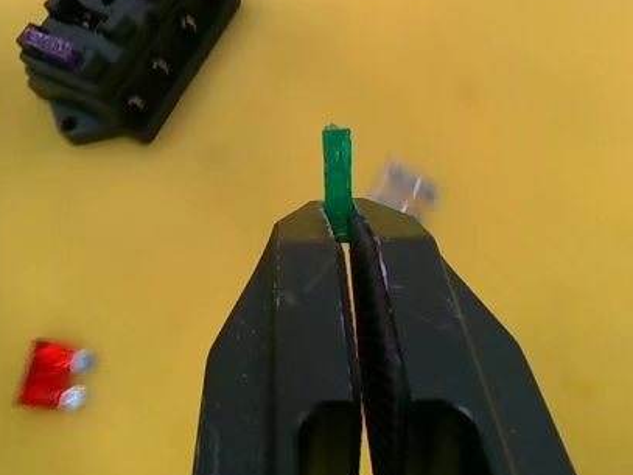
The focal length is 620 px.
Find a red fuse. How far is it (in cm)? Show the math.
Location: (55, 362)
Opposite edges: (49, 407), (65, 344)
Size in pixels = √((65 − 49)² + (407 − 344)²) = 65 px
Physical size ≈ 1.8 cm
Depth = focal length × physical size ÷ size in pixels = 620 × 1.8 ÷ 65 = 17.2 cm
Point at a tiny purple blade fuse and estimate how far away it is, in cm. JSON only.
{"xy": [38, 42], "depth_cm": 18.7}
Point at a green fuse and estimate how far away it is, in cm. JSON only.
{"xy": [338, 204], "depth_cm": 9.4}
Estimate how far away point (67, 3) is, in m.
0.193
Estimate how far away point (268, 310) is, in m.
0.069
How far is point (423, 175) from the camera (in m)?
0.184
